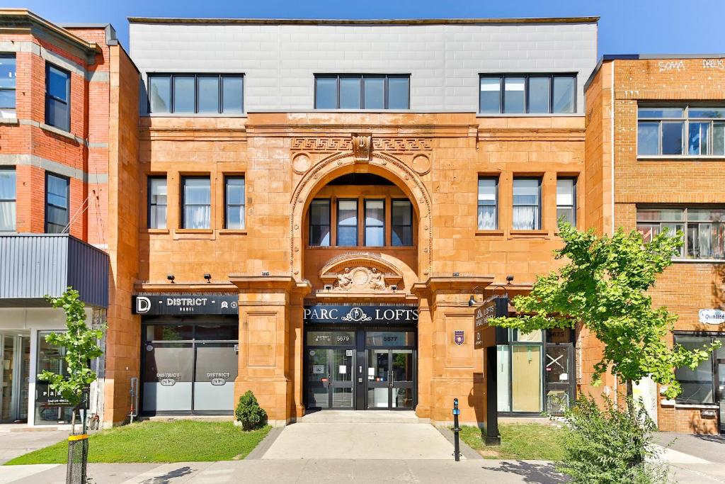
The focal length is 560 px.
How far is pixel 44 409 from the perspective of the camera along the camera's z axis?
17656mm

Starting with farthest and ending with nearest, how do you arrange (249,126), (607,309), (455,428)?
1. (249,126)
2. (455,428)
3. (607,309)

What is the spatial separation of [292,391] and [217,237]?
244 inches

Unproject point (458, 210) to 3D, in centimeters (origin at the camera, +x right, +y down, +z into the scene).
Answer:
(340, -110, 1983)

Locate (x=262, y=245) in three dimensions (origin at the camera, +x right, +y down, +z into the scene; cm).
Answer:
(-352, 12, 1969)

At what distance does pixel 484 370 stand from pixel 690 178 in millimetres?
9653

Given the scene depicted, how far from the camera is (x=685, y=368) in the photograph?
59.2ft

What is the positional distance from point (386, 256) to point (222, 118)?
8004 millimetres

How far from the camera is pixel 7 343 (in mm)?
19000

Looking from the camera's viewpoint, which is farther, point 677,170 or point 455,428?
point 677,170

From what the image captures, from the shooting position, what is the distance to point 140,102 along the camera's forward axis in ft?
68.3

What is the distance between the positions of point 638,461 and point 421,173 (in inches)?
507

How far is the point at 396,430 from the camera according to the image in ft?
58.2

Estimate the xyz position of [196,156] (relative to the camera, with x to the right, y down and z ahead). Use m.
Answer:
(-6.15, -3.17, 20.72)

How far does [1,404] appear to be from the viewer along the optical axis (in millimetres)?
18578

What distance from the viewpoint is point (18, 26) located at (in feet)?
56.1

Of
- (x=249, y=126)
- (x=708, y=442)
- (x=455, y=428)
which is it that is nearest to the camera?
(x=455, y=428)

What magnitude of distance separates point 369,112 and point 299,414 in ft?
35.9

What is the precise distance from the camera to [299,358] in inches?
781

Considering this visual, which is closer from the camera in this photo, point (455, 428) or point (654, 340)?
point (654, 340)

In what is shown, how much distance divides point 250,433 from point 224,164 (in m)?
9.55

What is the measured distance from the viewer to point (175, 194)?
67.6ft

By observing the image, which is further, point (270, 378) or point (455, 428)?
point (270, 378)
